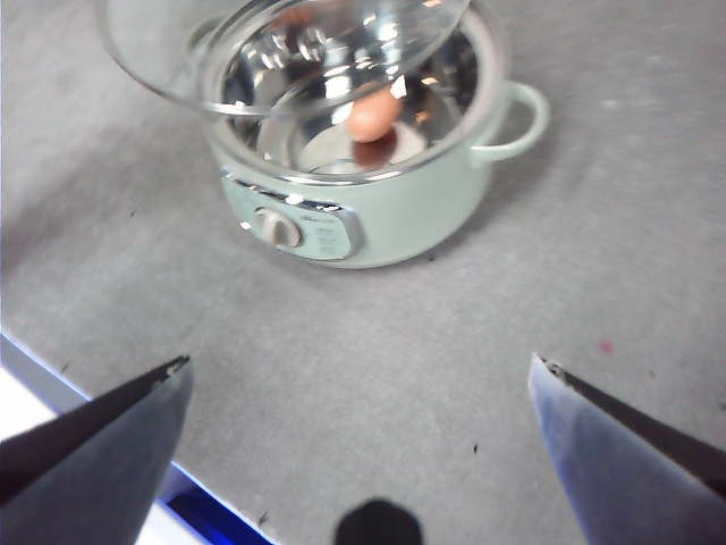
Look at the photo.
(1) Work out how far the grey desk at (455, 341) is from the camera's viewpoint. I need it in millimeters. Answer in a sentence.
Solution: The depth of the grey desk at (455, 341) is 421 millimeters.
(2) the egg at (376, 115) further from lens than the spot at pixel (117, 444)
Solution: yes
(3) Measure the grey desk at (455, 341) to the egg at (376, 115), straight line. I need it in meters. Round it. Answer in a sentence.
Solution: The 3D distance between the grey desk at (455, 341) and the egg at (376, 115) comes to 0.22 meters.
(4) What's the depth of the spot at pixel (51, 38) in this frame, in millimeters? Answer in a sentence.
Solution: The spot at pixel (51, 38) appears at a camera distance of 655 millimeters.
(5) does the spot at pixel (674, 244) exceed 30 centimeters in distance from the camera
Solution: yes
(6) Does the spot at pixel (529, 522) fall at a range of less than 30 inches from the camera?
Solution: yes
